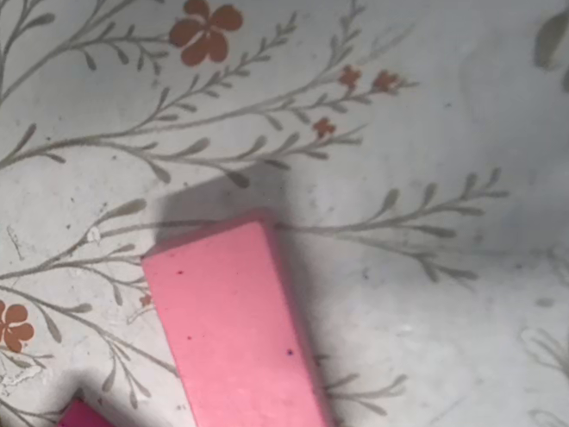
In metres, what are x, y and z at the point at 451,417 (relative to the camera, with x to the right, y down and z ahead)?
(0.035, 0.044, 0.151)

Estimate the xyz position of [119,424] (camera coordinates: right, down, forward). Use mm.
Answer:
(-45, 56, 157)

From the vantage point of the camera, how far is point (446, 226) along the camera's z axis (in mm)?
144

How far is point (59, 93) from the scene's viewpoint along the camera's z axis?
0.142 m

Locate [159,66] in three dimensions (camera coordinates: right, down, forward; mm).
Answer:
(-29, -32, 140)

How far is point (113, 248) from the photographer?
14.8 centimetres

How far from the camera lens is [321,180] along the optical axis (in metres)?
0.143

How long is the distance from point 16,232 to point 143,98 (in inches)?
1.92

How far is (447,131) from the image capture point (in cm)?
14.1

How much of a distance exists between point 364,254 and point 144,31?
0.069 meters

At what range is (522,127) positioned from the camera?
0.141 meters

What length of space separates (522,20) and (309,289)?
6.1cm

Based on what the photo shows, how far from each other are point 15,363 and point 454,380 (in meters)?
0.112

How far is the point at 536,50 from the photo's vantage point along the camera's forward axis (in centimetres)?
13.9

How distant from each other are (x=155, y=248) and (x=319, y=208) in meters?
0.037

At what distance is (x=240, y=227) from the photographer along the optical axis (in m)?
0.131

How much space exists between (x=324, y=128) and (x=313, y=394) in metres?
0.054

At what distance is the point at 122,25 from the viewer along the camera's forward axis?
13.9 cm
